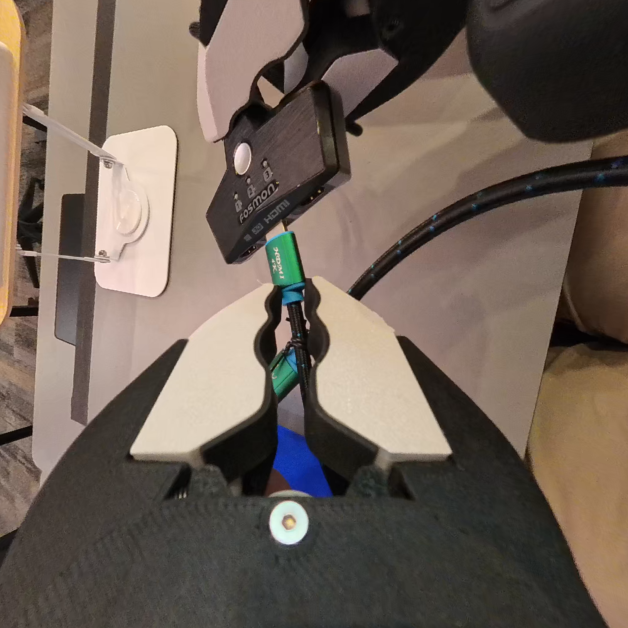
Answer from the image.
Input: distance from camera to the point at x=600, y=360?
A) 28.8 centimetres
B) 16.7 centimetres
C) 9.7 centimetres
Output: A)
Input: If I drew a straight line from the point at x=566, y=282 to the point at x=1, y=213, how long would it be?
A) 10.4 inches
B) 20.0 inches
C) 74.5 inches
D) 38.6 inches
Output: B)
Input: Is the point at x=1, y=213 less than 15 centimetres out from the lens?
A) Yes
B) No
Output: B)
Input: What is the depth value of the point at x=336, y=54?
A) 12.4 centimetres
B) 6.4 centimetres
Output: A)
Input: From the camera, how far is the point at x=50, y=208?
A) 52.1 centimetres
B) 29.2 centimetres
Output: A)
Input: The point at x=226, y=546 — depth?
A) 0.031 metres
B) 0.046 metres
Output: B)
